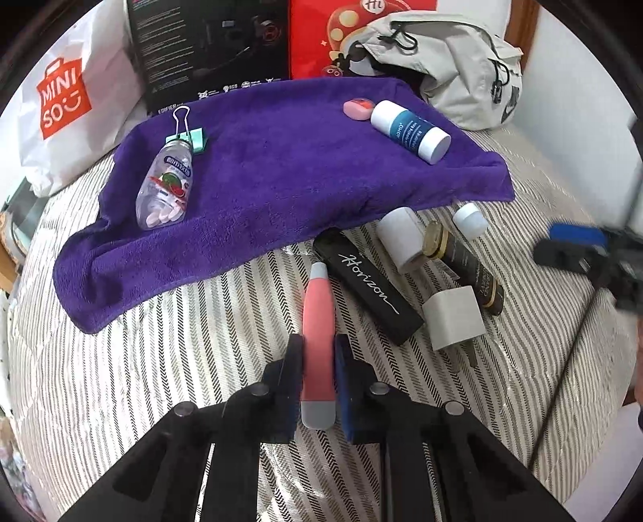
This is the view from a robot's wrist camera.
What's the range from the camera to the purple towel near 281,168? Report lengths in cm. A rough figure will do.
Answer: 19 centimetres
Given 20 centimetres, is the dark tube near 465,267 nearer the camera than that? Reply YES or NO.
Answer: YES
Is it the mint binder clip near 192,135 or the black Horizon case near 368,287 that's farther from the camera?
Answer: The mint binder clip
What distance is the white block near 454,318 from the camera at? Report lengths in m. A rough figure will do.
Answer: 0.11 metres
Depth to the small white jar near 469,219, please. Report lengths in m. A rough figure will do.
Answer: 0.15 metres
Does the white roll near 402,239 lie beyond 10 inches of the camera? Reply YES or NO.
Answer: NO
